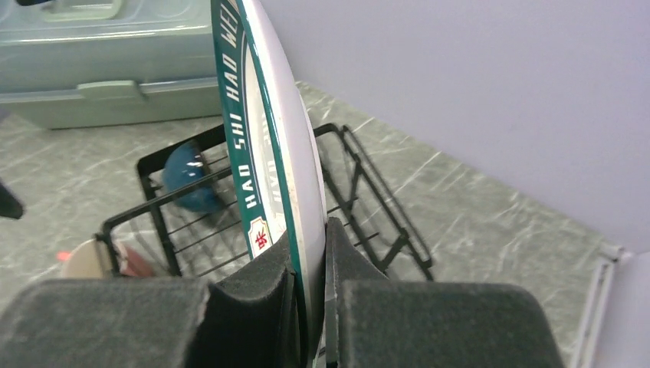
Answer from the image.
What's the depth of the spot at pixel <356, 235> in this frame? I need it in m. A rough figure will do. About 0.57 meters
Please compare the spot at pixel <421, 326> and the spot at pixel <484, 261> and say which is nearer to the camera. The spot at pixel <421, 326>
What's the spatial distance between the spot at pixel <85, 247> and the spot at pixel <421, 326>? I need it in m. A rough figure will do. About 0.56 meters
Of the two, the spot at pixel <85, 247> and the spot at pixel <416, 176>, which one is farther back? The spot at pixel <416, 176>
